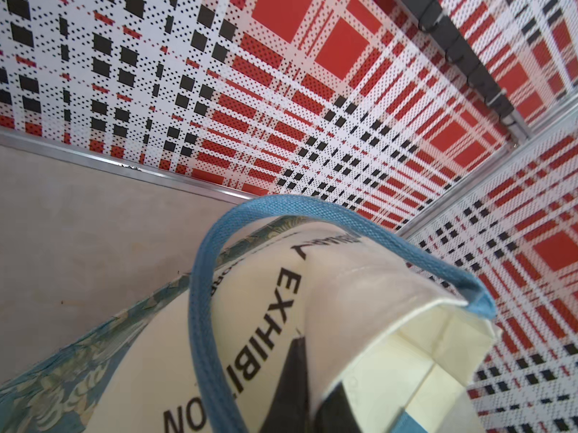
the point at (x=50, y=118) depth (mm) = 434
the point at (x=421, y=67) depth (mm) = 437
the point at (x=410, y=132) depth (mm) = 550
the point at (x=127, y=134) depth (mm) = 476
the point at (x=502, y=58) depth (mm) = 417
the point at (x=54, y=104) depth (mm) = 418
